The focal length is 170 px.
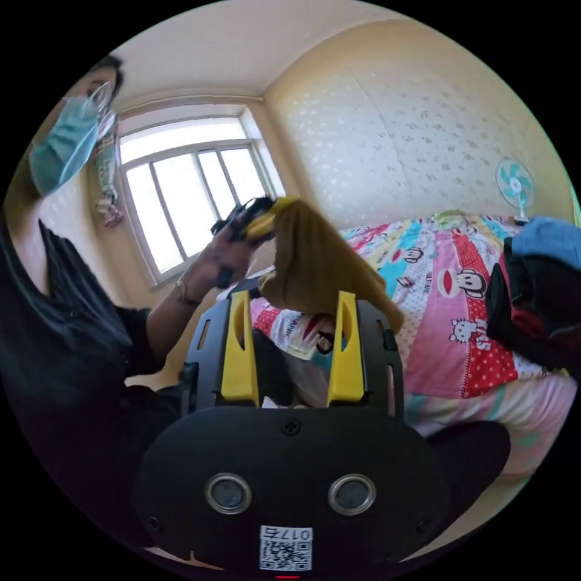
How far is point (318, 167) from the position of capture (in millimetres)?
1853

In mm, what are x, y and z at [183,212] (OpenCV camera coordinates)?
(-1207, -923, 1549)

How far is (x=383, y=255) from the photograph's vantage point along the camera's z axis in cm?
82.2

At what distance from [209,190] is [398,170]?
2.082m

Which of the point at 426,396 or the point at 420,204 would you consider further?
the point at 420,204

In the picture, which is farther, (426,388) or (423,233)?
(423,233)

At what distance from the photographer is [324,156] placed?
1686 millimetres

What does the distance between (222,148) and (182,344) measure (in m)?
2.512

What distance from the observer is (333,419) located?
46mm

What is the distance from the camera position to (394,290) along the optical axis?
0.508m

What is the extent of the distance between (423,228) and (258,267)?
1.687 metres

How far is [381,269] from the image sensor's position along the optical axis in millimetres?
691

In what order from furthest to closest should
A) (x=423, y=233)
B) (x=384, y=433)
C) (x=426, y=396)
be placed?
(x=423, y=233) > (x=426, y=396) > (x=384, y=433)

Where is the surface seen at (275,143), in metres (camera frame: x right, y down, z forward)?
(-0.235, -2.240, 1.909)

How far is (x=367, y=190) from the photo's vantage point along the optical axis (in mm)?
1579

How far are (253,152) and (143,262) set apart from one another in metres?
2.118

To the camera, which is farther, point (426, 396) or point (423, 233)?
point (423, 233)

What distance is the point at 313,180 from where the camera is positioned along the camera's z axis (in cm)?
201.1

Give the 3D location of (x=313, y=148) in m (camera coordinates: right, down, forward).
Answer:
(0.288, -1.903, 1.715)

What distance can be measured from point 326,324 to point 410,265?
491mm

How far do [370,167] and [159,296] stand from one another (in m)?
2.569

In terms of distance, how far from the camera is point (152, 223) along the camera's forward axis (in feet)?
4.426

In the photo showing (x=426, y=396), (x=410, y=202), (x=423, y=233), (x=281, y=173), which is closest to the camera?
(x=426, y=396)
